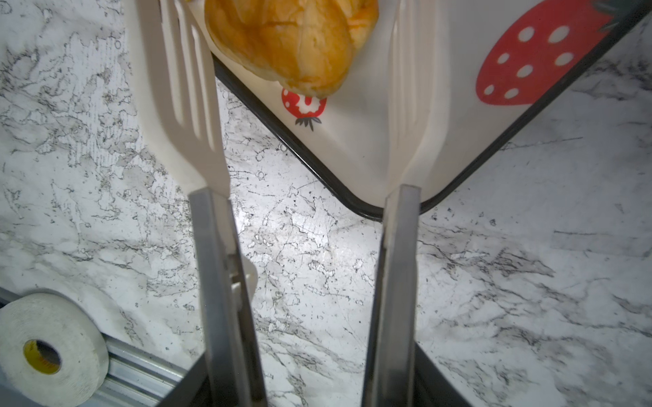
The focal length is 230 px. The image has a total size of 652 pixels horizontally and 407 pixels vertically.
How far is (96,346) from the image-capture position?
230mm

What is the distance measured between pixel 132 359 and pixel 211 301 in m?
0.27

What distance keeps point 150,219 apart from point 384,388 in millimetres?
211

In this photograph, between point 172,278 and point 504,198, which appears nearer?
point 504,198

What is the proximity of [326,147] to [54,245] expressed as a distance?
0.28 m

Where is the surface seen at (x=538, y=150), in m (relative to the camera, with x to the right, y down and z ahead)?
(0.140, -0.027, 0.143)

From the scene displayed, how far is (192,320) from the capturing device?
0.21 m

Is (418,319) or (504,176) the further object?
(418,319)

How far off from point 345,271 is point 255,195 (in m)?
0.09

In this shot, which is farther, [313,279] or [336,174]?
[313,279]

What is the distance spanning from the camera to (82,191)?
0.20 m

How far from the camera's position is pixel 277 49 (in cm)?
11.1

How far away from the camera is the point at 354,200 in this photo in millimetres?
149

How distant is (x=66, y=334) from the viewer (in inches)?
8.91

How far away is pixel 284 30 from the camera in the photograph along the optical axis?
109mm

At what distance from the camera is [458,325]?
176mm

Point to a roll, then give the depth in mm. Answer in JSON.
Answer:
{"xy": [289, 42], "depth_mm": 110}

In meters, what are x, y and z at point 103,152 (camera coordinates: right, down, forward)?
(-0.176, -0.034, 0.189)
